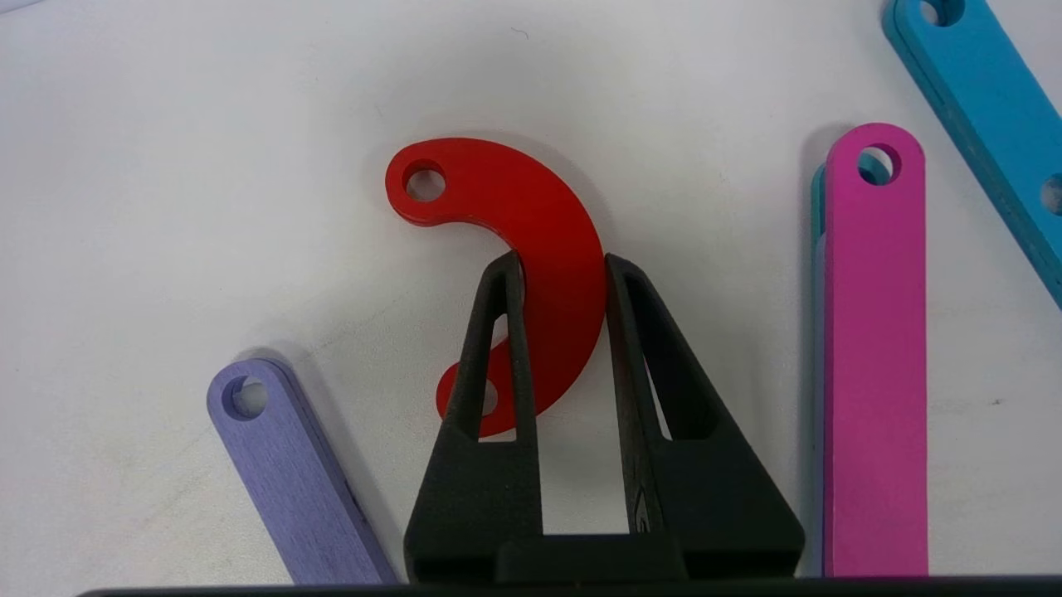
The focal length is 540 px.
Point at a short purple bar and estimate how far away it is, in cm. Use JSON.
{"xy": [289, 489], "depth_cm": 11.9}
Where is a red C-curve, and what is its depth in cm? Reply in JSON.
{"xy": [532, 200], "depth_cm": 11.7}
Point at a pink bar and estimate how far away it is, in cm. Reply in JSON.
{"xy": [876, 356], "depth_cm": 11.4}
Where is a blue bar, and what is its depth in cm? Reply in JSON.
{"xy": [979, 107], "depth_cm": 12.0}
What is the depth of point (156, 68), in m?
0.13
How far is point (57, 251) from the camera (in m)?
0.13
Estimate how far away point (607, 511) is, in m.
0.12
